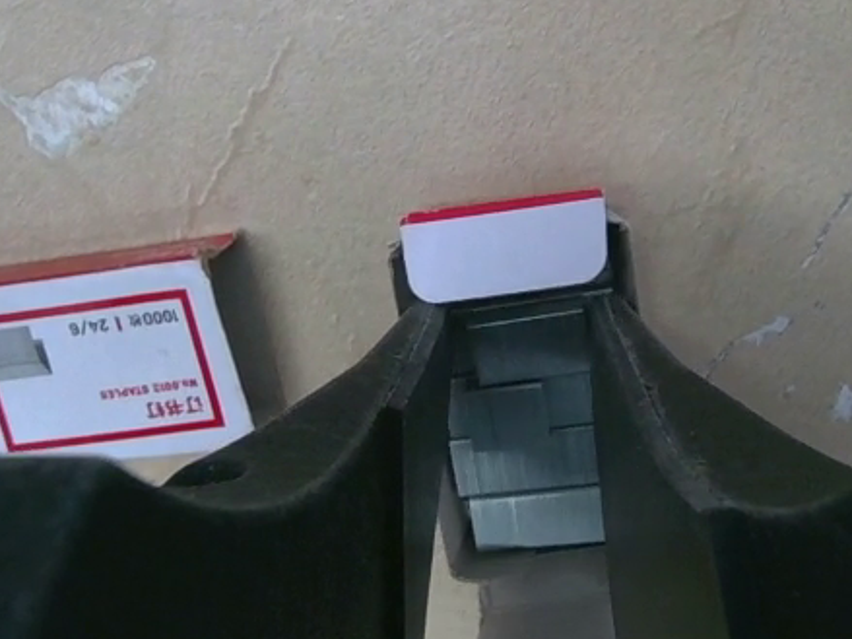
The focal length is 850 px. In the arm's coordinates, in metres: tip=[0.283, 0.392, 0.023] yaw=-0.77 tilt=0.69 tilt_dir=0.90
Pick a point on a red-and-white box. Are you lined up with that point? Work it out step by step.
Red-and-white box: pixel (63, 354)
Where the gripper would land if it went straight down: (519, 313)
Error right in the picture ≈ -0.081 m
Error up in the picture ≈ -0.007 m
Picture right, in the arm's axes = (cos(yaw), sin(yaw)) = (cos(-0.77), sin(-0.77)) = (0.718, -0.696)
Picture up, in the arm's axes = (-sin(yaw), cos(yaw)) = (0.696, 0.718)
Move = error right · picture right + error up · picture up = -0.081 · (0.718, -0.696) + (-0.007) · (0.696, 0.718) = (-0.063, 0.051) m
New position = tip + move = (0.283, 0.392) + (-0.063, 0.051) = (0.220, 0.443) m
Length of the move = √((-0.063)² + 0.051²) = 0.081 m
Lined up (within 0.02 m)? 0.081 ≥ 0.02, so no
